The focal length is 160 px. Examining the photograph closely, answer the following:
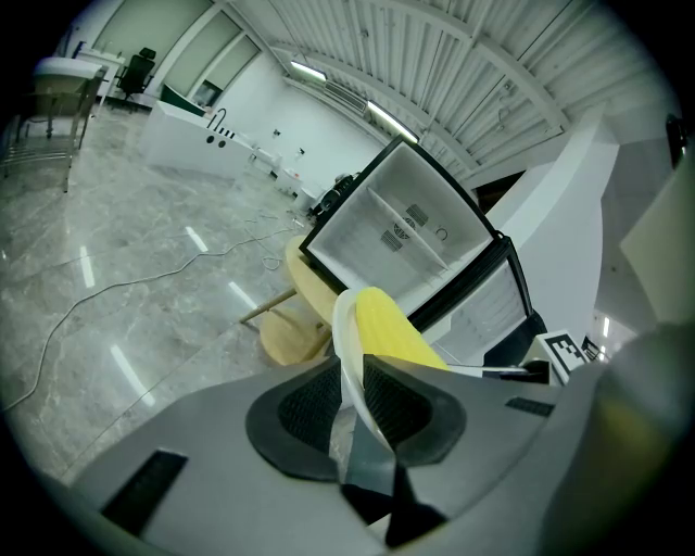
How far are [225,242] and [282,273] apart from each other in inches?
23.48

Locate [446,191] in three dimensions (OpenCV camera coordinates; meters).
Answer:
(0.281, -0.244, 0.399)

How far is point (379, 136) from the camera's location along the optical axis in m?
3.184

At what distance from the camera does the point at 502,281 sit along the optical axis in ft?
1.255

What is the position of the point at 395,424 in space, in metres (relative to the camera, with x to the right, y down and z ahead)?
(0.027, 0.084, 0.072)

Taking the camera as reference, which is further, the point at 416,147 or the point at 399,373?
the point at 416,147

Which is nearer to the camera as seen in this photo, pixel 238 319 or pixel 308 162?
pixel 238 319

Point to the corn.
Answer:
(393, 330)

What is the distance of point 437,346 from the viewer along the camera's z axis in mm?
463

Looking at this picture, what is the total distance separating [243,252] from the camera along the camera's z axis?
1.315m

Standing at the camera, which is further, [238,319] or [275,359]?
[238,319]

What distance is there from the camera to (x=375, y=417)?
0.094 m

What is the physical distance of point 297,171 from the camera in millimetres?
3563

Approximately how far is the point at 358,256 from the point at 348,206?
0.256 meters

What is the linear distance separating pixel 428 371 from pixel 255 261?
5.147 ft

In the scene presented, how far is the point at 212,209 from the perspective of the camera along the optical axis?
1.339 m

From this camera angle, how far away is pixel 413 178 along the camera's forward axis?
503mm

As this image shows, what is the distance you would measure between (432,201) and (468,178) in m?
2.932
